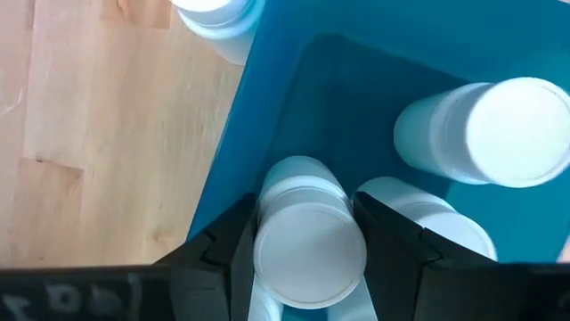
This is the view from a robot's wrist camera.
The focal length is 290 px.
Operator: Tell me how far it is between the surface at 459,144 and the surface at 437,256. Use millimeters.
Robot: About 54mm
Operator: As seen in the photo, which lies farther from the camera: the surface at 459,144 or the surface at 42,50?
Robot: The surface at 42,50
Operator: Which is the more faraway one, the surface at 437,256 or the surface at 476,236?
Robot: The surface at 476,236
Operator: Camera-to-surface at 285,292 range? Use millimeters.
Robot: About 93mm
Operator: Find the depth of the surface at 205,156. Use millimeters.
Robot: About 176mm
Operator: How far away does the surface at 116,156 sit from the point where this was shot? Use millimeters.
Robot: About 181mm
